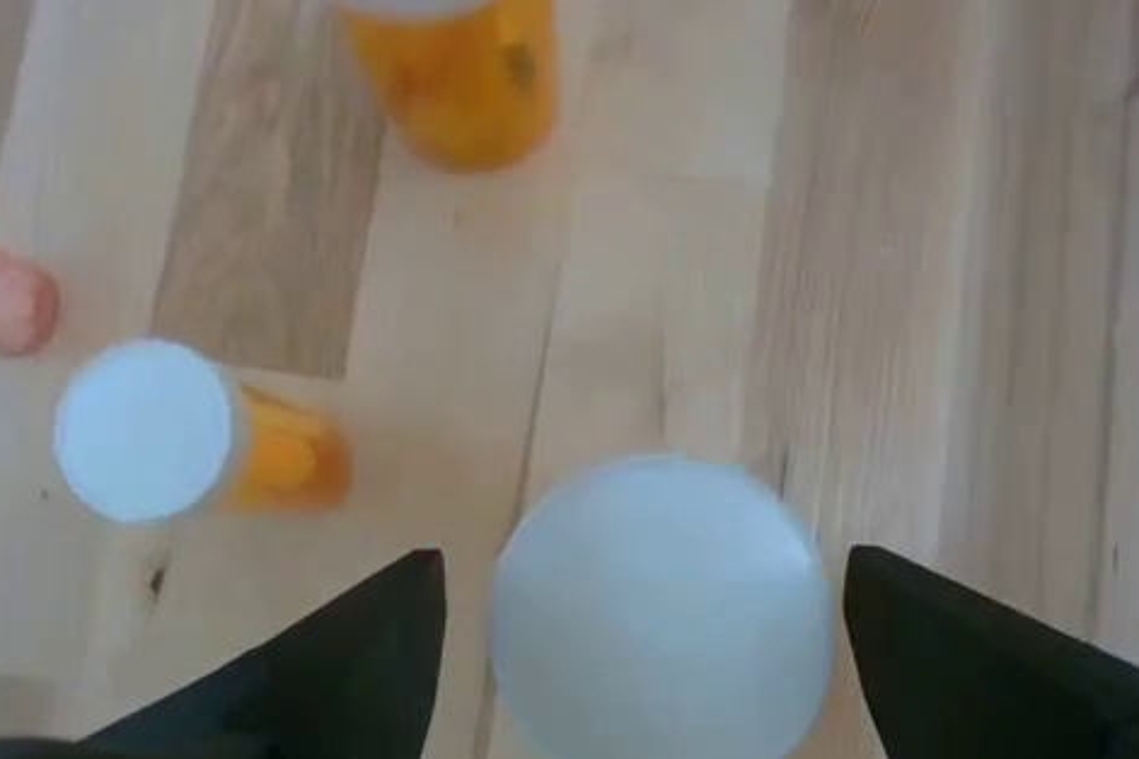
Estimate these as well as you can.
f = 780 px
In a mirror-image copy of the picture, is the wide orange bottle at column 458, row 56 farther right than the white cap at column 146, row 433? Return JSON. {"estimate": "no"}
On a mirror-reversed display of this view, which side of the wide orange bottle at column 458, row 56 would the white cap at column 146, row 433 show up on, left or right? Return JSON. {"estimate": "right"}
